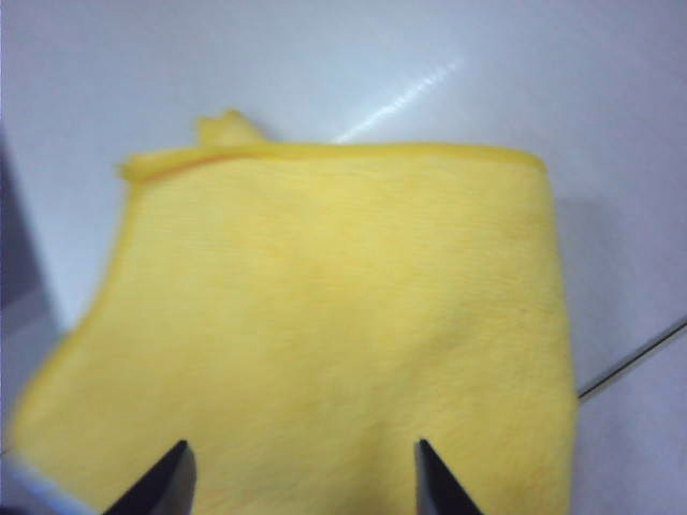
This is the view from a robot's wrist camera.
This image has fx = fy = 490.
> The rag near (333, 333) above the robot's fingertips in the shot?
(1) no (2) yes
2
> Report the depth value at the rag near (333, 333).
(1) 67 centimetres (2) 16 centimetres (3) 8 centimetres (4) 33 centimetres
2
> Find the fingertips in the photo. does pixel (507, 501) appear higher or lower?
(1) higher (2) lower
2
